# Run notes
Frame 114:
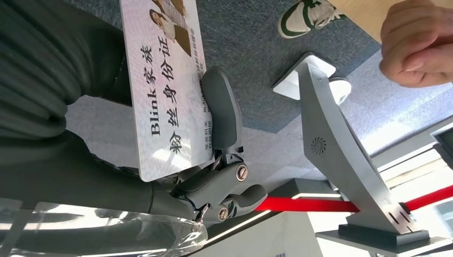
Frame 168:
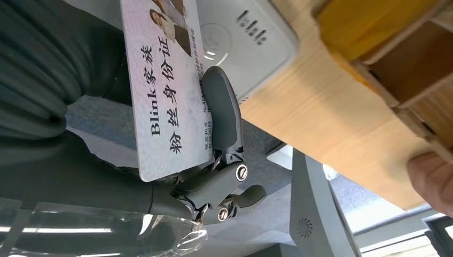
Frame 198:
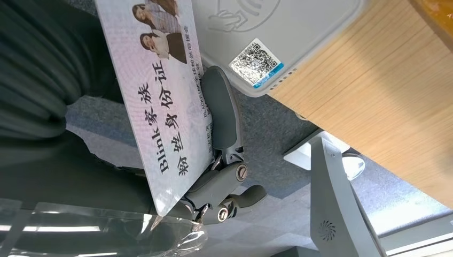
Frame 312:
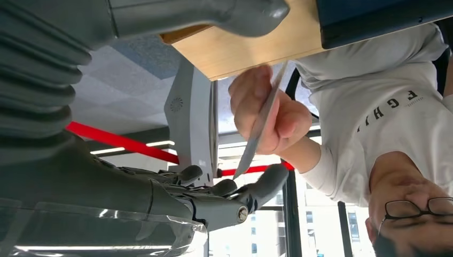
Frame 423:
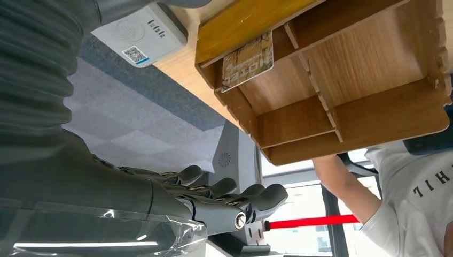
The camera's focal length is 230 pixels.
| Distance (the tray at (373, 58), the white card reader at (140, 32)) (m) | 0.24 |
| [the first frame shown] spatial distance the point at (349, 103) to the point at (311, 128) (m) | 0.89 |
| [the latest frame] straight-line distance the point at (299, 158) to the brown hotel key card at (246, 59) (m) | 0.15 |
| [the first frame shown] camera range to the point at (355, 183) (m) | 0.99 |
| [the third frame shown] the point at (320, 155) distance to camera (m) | 1.26 |
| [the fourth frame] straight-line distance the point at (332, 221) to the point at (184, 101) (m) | 2.83 |
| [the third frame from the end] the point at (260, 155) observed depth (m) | 1.49 |
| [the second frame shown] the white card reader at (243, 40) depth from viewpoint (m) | 0.13 |
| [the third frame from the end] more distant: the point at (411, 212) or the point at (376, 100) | point at (411, 212) |
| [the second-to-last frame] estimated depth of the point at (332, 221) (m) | 3.11 |
